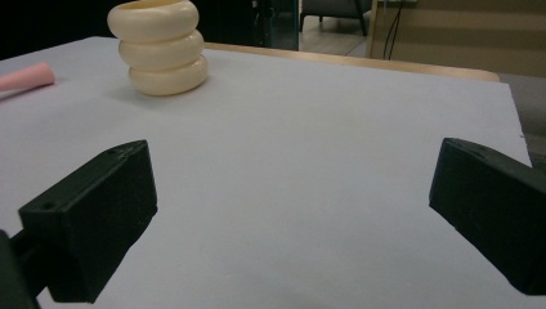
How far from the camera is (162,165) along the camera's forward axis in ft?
0.775

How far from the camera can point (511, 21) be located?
1126 mm

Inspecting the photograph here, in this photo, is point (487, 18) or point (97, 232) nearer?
point (97, 232)

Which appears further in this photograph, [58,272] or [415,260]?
[415,260]

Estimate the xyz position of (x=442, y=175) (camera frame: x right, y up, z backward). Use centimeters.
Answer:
(5.1, -0.7, -8.4)

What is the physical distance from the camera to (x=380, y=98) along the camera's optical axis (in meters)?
0.311

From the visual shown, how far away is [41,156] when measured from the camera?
25.9 cm

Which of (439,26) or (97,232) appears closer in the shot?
(97,232)

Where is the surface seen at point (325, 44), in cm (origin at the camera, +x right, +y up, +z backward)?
(56.2, 117.4, -298.8)

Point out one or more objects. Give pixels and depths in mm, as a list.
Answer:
- cup [161, 54]: 321 mm

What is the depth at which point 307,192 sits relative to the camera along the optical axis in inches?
7.83

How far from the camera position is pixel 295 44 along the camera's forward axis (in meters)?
2.211

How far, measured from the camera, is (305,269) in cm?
15.1

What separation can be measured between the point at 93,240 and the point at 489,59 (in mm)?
1599

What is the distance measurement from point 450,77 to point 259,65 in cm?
25.8

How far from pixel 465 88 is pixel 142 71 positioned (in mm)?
381

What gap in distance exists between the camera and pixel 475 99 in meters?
0.295

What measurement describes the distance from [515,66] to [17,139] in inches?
64.39
